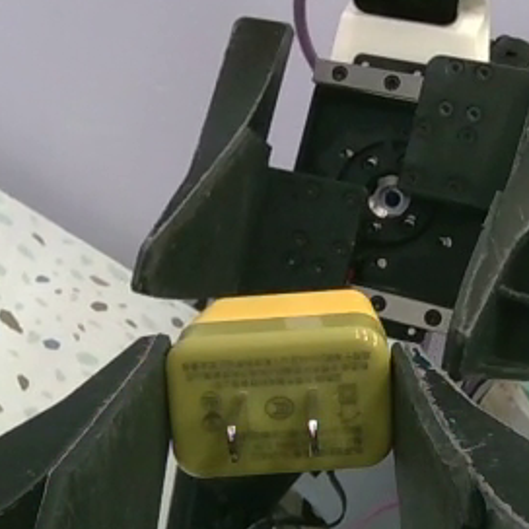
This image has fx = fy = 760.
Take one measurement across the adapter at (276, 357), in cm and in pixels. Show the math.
Real size: about 3.6 cm
Edge pixels: (272, 293), (286, 474)
Size in pixels = sqrt((286 - 272)^2 + (474 - 293)^2) = 182 px
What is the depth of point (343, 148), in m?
0.286
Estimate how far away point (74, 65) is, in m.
0.741
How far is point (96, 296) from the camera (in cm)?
69.5
